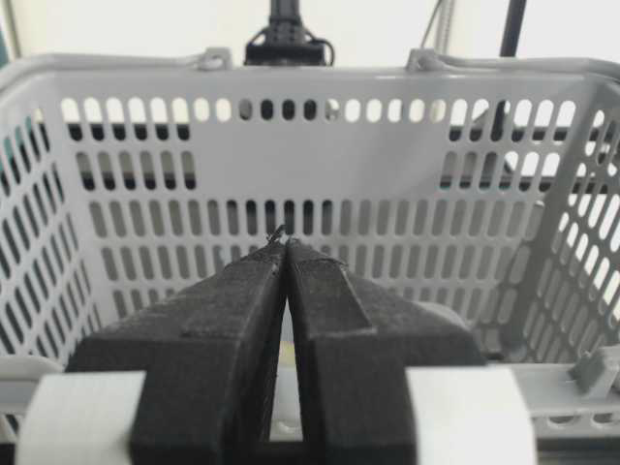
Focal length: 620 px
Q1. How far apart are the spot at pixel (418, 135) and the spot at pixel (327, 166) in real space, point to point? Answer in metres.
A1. 0.070 metres

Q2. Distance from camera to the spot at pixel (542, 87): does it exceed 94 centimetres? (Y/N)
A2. N

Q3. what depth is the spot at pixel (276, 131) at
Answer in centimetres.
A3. 44.0 centimetres

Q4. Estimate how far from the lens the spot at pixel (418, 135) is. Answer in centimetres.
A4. 44.7 centimetres

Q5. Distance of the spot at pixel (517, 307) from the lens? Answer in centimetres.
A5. 55.4 centimetres

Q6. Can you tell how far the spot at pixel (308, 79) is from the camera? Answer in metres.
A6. 0.405 metres

